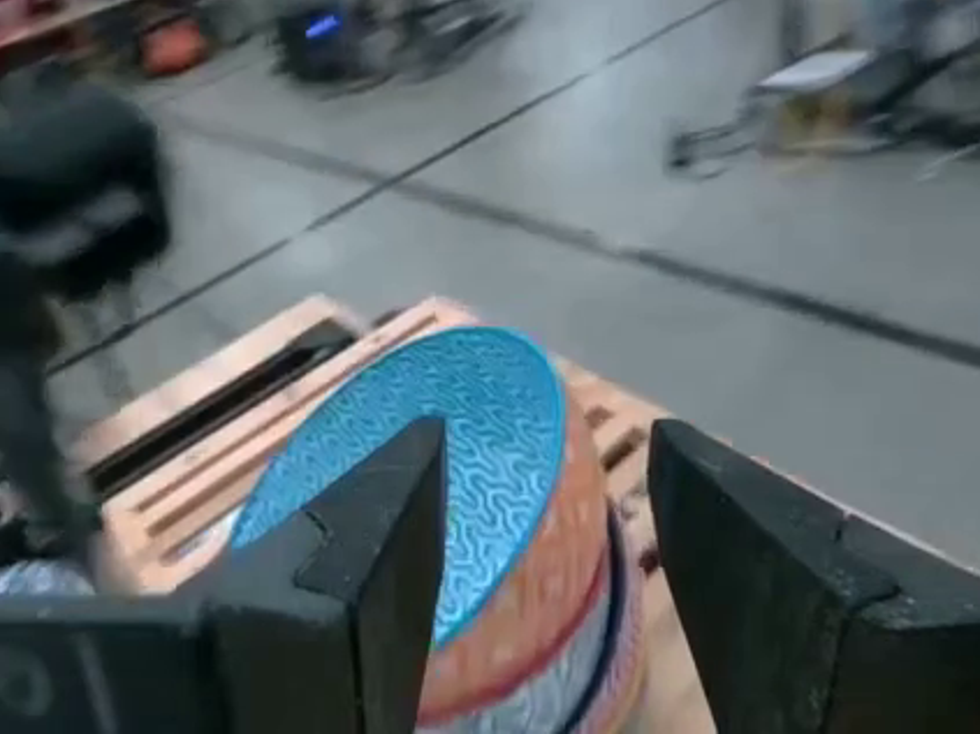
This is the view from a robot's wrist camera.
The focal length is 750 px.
[request] from the fingertips, is the patterned dish at (469, 376) under 7cm away
[reply] nope
